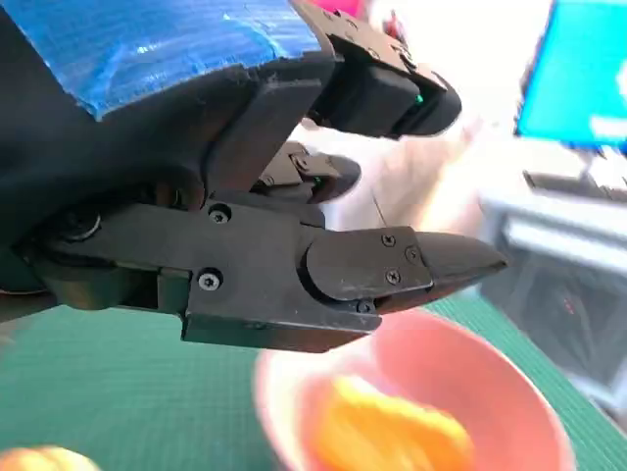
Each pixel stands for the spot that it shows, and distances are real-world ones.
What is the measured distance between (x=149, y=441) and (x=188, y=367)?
7.9 cm

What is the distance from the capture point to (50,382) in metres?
0.326

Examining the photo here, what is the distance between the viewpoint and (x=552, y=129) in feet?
3.005

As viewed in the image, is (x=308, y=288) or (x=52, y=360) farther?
(x=52, y=360)

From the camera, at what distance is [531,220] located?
0.916 meters

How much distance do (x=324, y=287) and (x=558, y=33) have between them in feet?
3.412

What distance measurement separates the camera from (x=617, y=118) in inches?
34.75

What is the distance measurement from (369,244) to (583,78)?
1.043 m

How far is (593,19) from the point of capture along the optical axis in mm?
821

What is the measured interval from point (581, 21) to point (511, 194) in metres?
0.392

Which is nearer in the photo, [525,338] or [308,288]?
[308,288]

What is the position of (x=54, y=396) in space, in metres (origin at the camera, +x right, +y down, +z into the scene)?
(-0.213, 0.131, 0.314)

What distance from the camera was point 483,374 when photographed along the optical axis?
0.286 m

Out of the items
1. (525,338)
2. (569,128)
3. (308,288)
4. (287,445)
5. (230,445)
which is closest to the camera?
(308,288)

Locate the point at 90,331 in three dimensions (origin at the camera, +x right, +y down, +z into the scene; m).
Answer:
(-0.226, 0.095, 0.389)

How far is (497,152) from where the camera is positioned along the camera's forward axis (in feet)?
3.631

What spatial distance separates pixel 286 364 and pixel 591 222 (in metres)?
0.834

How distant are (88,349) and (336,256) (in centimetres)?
36.7

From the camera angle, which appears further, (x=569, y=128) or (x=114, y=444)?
(x=569, y=128)

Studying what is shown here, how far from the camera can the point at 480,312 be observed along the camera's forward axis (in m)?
0.500

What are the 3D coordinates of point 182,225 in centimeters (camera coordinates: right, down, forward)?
(-2.4, -0.2, 7.0)

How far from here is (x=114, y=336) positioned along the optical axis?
38.8 cm

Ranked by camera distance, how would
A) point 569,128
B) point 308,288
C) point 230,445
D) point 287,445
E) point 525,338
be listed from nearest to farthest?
point 308,288 → point 287,445 → point 230,445 → point 525,338 → point 569,128
